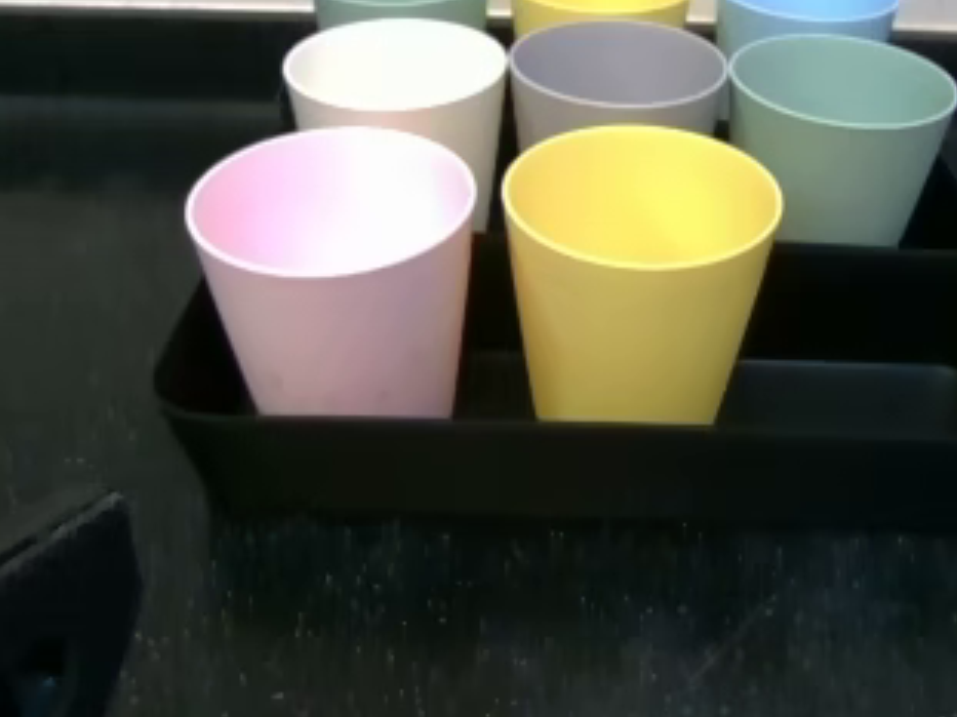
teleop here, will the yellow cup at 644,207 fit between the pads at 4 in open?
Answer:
Yes.
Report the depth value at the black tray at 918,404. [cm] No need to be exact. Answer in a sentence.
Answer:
The distance from the camera to the black tray at 918,404 is 33 cm.
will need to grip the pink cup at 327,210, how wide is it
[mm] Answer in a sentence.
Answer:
The physical width of the pink cup at 327,210 comes out to 65 mm.
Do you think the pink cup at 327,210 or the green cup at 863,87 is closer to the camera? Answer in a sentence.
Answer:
Between the pink cup at 327,210 and the green cup at 863,87, the one closer to the camera is the pink cup.
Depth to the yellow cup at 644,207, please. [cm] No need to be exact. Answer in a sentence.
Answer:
The range from the camera to the yellow cup at 644,207 is 30 cm.
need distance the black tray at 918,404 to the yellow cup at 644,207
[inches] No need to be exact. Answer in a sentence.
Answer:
The vector from the black tray at 918,404 to the yellow cup at 644,207 has a length of 5 in.
